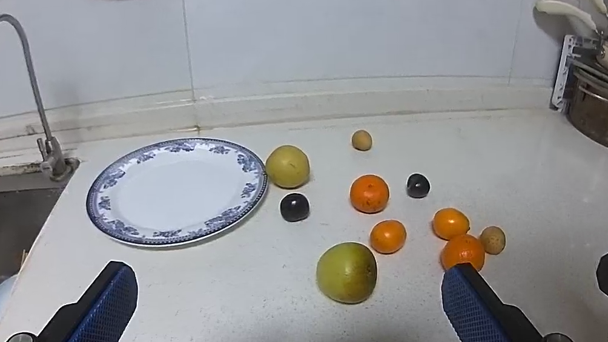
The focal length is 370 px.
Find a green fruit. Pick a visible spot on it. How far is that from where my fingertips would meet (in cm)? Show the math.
Where the fingertips would meet: pixel (288, 256), depth ≈ 13.1 cm
Green fruit: pixel (346, 268), depth ≈ 26.8 cm
Forward = object depth - fingertip depth = 26.8 - 13.1 = 13.7 cm
Right of the fingertips ≈ 4.2 cm
Down from the fingertips ≈ 4.7 cm
Total distance = √(forward² + right² + down²) = √(13.7² + 4.2² + 4.7²) = 15.1 cm
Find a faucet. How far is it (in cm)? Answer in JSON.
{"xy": [56, 164], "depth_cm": 47.9}
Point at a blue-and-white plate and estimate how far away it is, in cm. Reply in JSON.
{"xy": [177, 192], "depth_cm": 42.2}
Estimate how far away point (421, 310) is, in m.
0.273
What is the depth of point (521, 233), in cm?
34.1
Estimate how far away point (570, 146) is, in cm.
50.8
